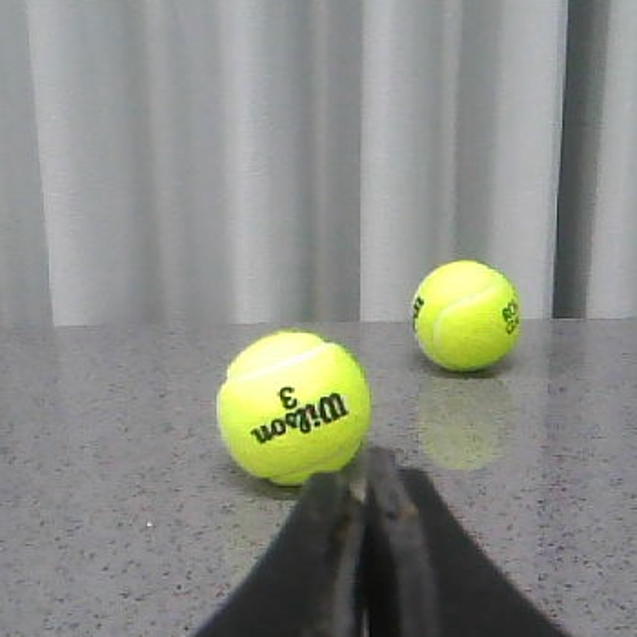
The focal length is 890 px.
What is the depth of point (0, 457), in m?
0.437
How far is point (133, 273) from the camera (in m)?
0.690
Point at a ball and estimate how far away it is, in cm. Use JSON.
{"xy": [293, 406], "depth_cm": 37.1}
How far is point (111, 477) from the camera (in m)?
0.413
